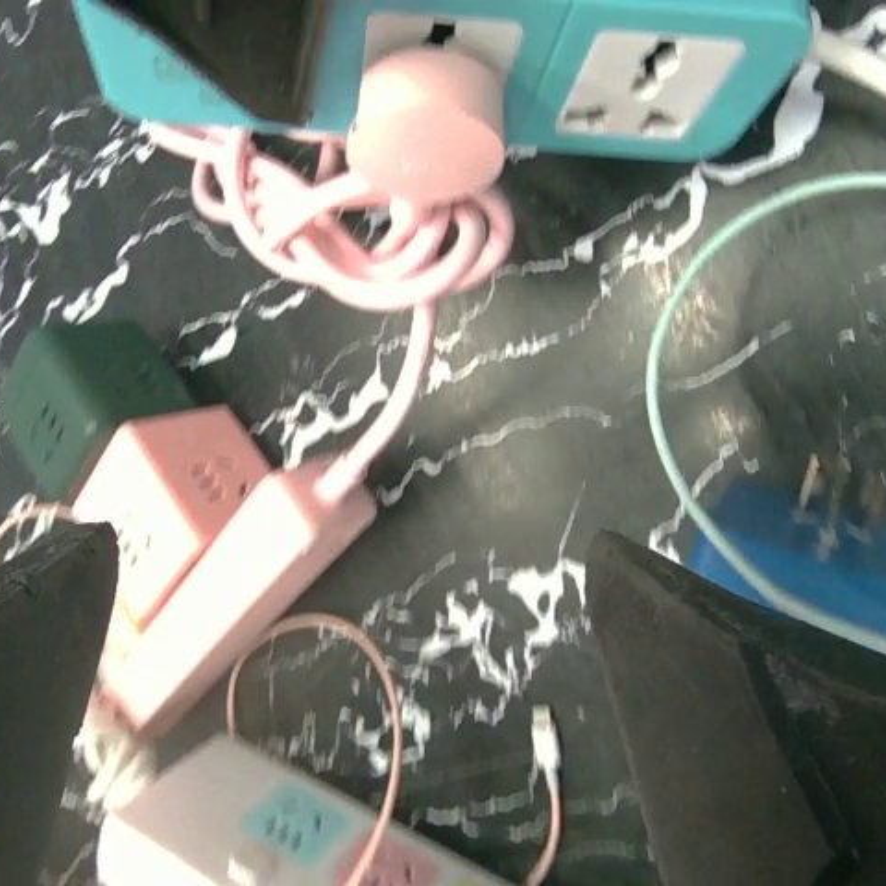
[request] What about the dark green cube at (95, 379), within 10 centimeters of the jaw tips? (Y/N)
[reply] N
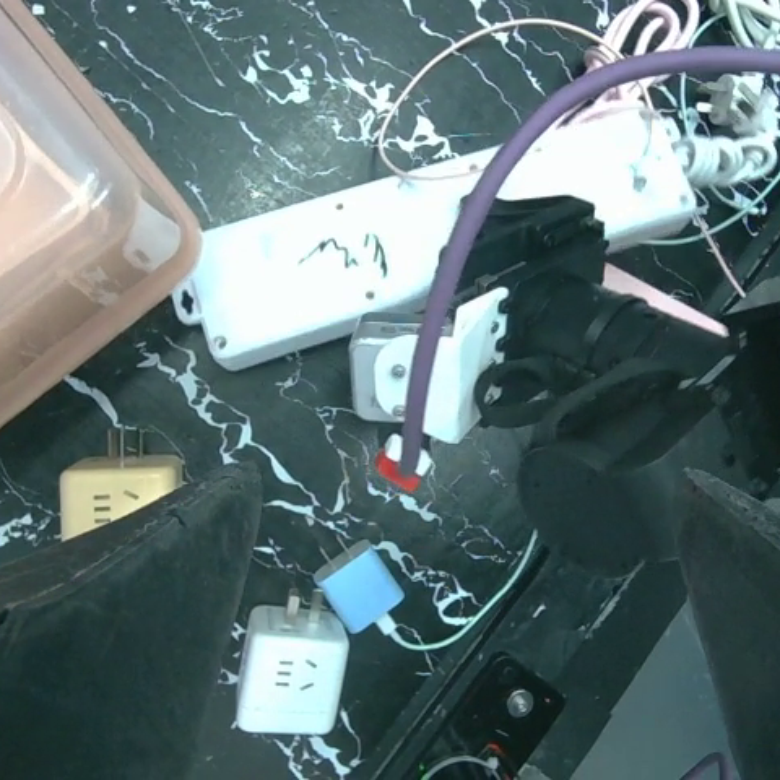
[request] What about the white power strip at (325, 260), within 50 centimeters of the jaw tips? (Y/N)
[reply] Y
